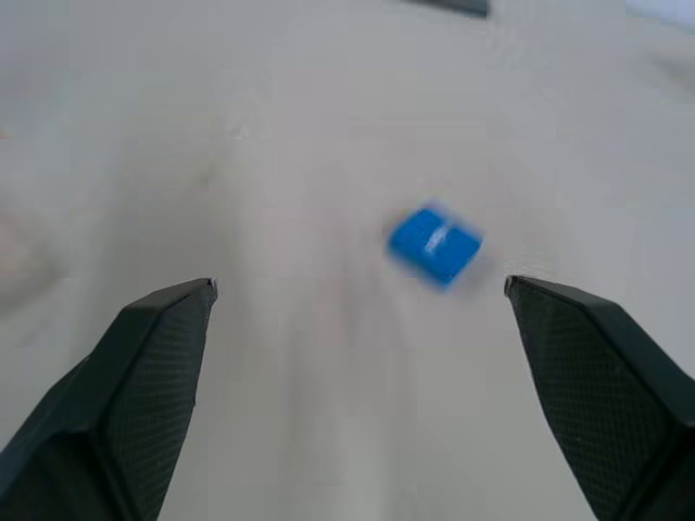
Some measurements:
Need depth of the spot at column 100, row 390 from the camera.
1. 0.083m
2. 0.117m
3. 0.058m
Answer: 3.
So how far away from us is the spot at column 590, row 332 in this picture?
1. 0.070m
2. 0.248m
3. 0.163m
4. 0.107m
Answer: 1.
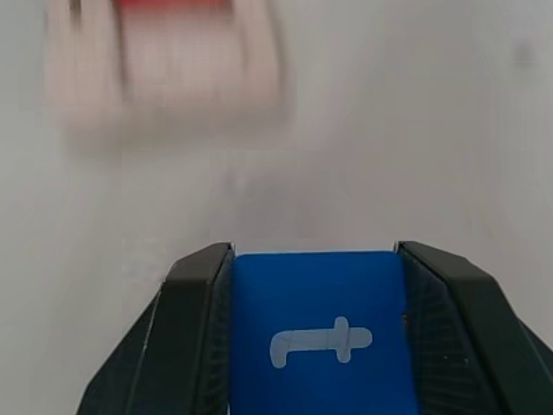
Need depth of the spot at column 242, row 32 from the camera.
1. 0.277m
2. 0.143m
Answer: 2.
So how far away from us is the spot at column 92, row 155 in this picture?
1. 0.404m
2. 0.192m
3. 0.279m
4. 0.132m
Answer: 4.
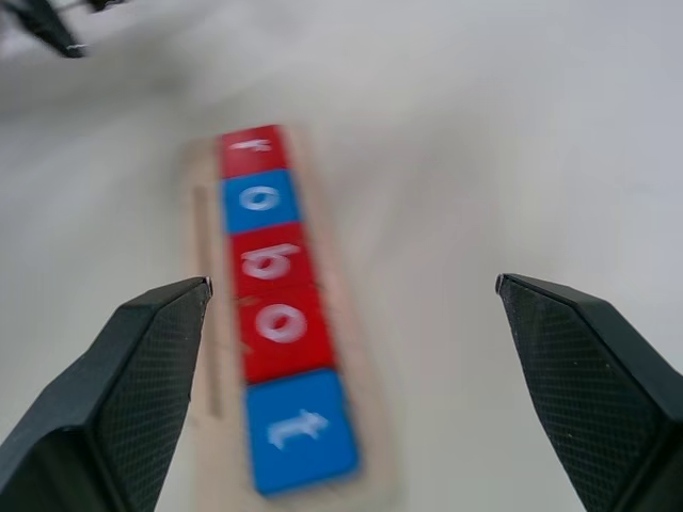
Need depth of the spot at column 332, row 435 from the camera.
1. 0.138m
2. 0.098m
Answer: 1.
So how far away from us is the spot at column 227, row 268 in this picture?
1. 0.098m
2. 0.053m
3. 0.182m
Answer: 3.
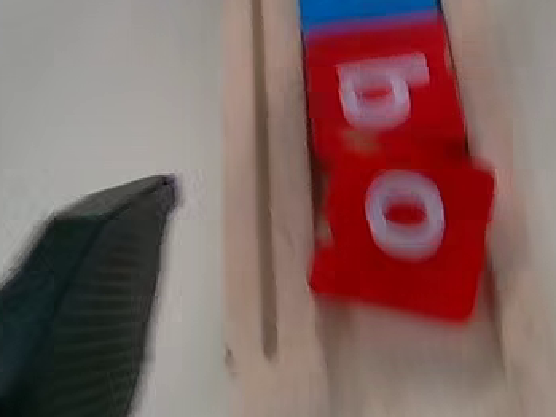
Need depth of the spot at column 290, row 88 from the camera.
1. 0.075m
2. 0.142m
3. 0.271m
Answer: 2.
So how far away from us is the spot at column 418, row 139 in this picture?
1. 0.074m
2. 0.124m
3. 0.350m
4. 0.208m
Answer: 2.
